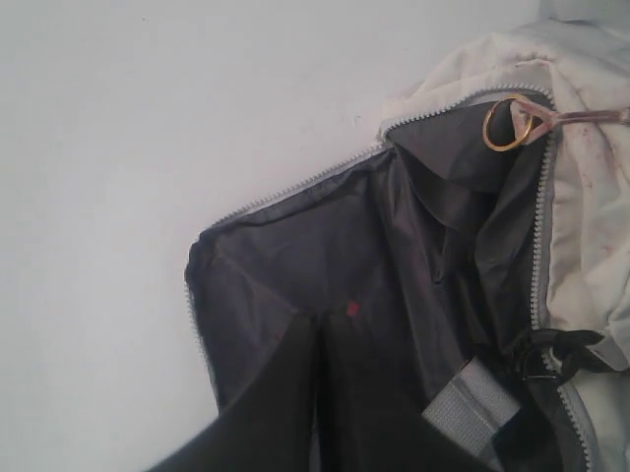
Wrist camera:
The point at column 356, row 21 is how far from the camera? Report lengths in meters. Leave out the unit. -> 0.391
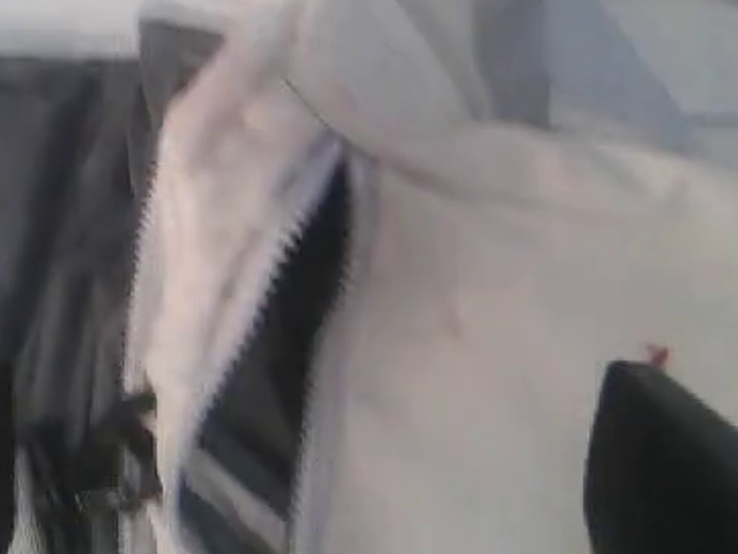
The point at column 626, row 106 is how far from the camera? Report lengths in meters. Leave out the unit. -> 0.378
